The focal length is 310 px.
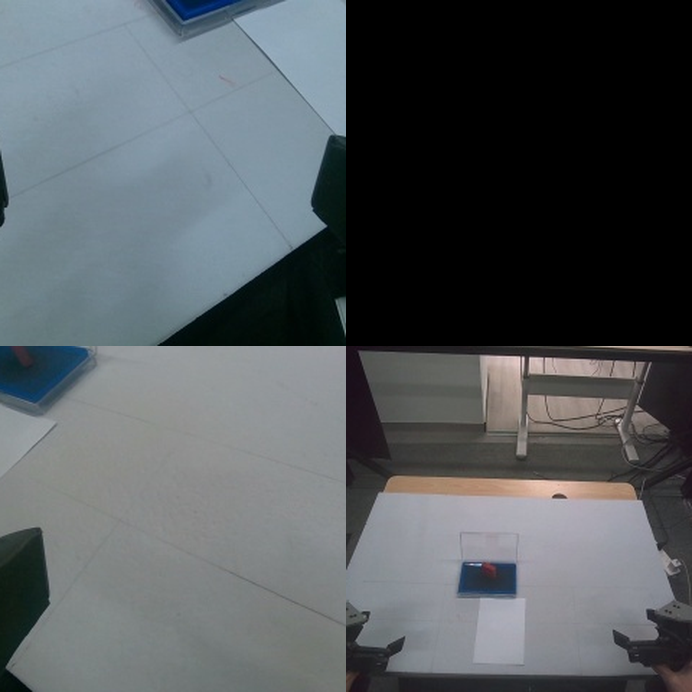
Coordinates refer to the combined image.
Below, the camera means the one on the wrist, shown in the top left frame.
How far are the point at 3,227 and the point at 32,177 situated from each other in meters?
0.032

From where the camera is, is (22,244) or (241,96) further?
(241,96)

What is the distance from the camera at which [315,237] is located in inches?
7.72

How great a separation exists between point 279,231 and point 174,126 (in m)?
0.091

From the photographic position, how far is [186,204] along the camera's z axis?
188mm

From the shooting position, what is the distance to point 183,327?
0.161m

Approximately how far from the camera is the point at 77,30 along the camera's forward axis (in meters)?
0.229

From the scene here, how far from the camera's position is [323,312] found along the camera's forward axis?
17.6 cm

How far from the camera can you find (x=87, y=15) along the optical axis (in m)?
0.237

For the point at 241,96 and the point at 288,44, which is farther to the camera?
the point at 288,44

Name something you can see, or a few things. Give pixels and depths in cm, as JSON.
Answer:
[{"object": "paper", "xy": [337, 68], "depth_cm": 25.9}]

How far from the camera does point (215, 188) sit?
19.6 cm

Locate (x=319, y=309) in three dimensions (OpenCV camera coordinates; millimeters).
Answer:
(78, 73, 177)

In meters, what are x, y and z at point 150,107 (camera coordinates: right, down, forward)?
(-0.016, -0.044, 0.211)

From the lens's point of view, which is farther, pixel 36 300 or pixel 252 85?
pixel 252 85

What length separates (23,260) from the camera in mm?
157

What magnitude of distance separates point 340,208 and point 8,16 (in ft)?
0.825

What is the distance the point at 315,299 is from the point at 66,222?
5.59 inches
